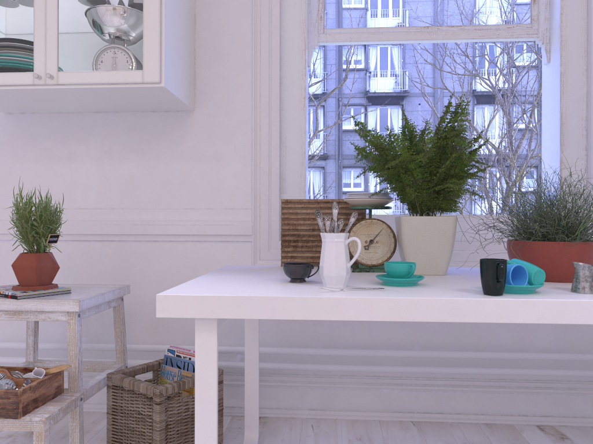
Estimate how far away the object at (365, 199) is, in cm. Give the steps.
Endpoints: (344, 199), (393, 199)
True size ≈ 16.1 cm
Apparent size = 393 - 344 = 49 px
Focal length ≈ 510 px
Depth = focal length * true size / apparent size = 510 * 16.1 / 49 = 167.6 cm
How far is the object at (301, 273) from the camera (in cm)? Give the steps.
Endpoints: (283, 269), (319, 269)
True size ≈ 9.3 cm
Apparent size = 319 - 283 = 36 px
Depth = focal length * true size / apparent size = 510 * 9.3 / 36 = 131.8 cm
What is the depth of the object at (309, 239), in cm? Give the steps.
Endpoints: (280, 217), (366, 217)
True size ≈ 29.9 cm
Apparent size = 366 - 280 = 86 px
Depth = focal length * true size / apparent size = 510 * 29.9 / 86 = 177.3 cm
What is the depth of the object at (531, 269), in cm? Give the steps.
Endpoints: (507, 262), (544, 281)
True size ≈ 9.5 cm
Apparent size = sqrt((544 - 507)^2 + (281 - 262)^2) = 42 px
Depth = focal length * true size / apparent size = 510 * 9.5 / 42 = 115.4 cm
